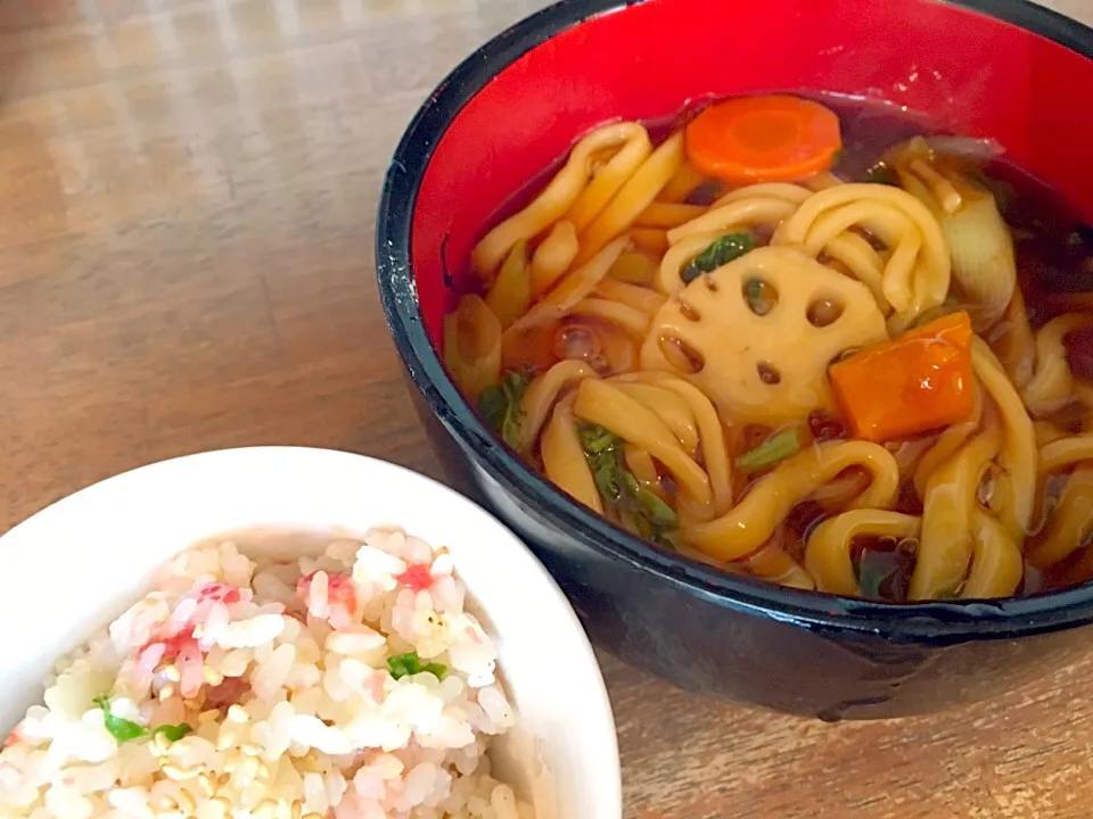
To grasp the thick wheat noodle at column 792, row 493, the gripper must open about 0.9 centimetres.
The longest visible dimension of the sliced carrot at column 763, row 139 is 4.0 centimetres.
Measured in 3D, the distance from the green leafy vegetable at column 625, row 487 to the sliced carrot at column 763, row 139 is 11.2 centimetres.
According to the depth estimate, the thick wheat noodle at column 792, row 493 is 37.6 centimetres from the camera.
